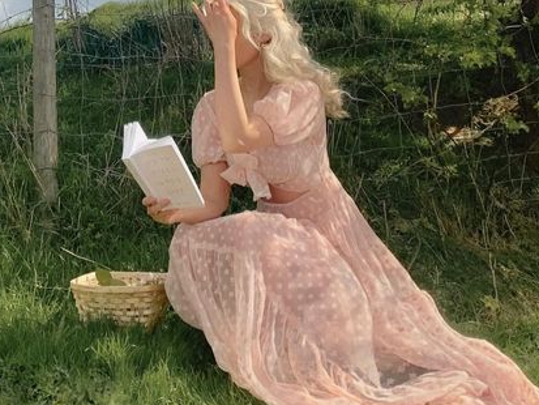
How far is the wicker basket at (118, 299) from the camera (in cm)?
371.9
